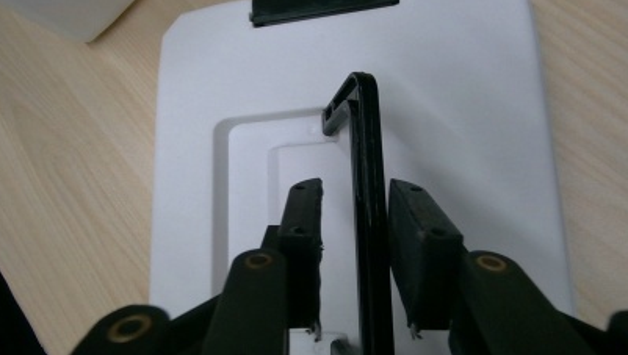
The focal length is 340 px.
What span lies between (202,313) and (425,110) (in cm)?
11.5

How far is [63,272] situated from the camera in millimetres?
200

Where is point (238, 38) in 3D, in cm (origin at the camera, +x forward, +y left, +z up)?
(16.5, 3.6, 6.7)

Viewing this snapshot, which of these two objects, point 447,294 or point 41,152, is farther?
point 41,152

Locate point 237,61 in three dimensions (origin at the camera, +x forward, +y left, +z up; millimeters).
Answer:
(163, 36, 55)

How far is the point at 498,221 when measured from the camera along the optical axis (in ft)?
0.423

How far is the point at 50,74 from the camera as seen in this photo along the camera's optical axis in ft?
0.734

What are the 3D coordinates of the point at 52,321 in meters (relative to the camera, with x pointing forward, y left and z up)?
(0.197, 0.151, -0.083)

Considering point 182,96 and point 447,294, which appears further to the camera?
point 182,96

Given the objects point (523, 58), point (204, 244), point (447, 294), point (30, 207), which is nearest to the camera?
point (447, 294)

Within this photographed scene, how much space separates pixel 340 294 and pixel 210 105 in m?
0.105

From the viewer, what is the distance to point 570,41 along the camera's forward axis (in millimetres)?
157

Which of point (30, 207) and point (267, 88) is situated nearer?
point (267, 88)

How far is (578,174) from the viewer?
14.8 centimetres

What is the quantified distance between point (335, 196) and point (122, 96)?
0.151 m

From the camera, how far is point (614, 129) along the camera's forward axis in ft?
0.483

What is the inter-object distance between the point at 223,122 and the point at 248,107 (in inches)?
0.56

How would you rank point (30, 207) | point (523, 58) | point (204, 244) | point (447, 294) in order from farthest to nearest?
1. point (30, 207)
2. point (204, 244)
3. point (523, 58)
4. point (447, 294)

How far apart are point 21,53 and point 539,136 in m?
0.309

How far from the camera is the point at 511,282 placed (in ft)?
0.202

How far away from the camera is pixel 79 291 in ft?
0.643

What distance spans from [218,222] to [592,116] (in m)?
0.176

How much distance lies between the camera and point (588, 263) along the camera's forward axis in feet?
0.465
